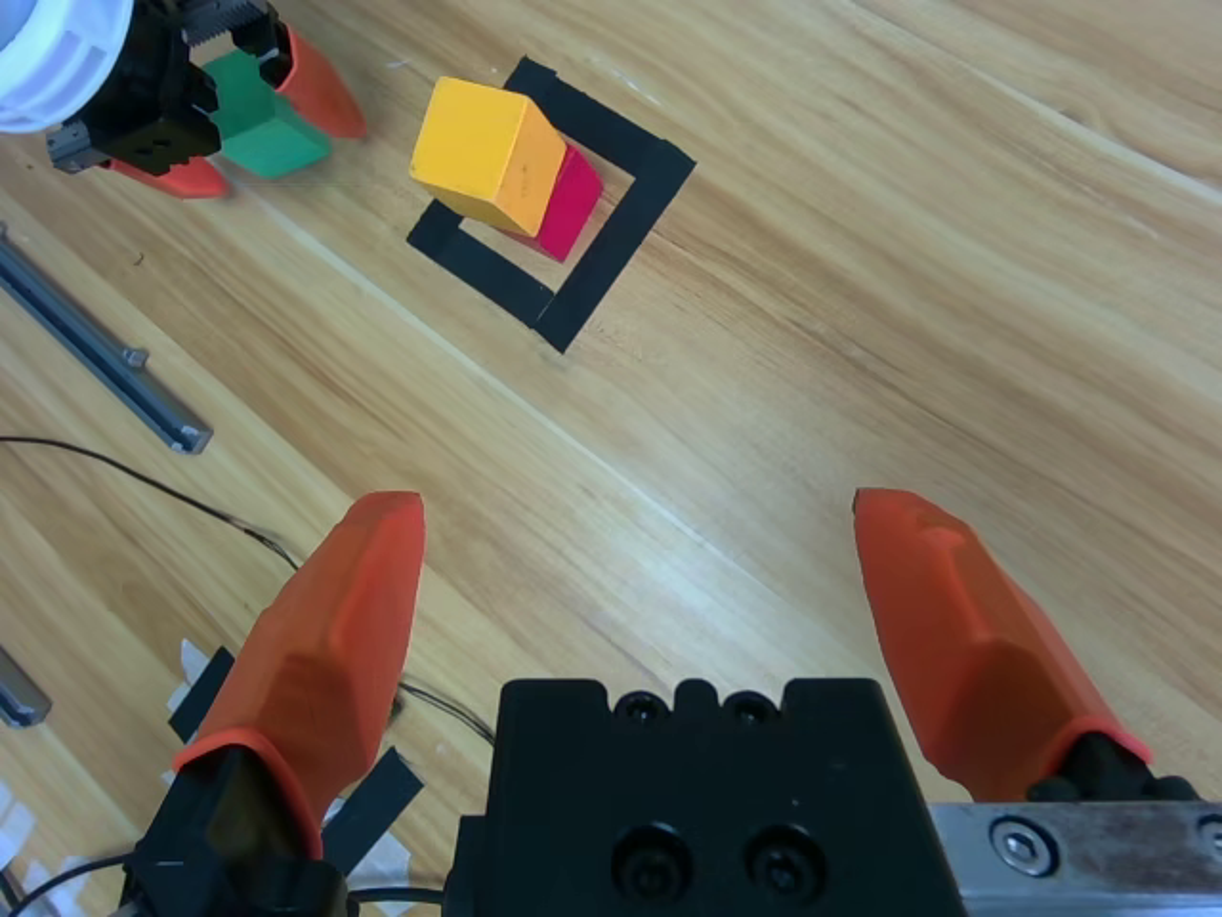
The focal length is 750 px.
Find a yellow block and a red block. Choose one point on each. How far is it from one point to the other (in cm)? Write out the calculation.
Yellow block: at (489, 153), depth ≈ 26.5 cm
Red block: at (579, 186), depth ≈ 31.5 cm
Gap across the image ≈ 3.1 cm
Depth gap = 31.5 - 26.5 = 5.0 cm
Straight-line distance = sqrt(gap across the image^2 + depth gap^2) = sqrt(3.1^2 + 5.0^2) = 5.9 cm
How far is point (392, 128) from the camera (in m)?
0.369
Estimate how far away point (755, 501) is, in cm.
31.6
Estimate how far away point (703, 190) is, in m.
0.325
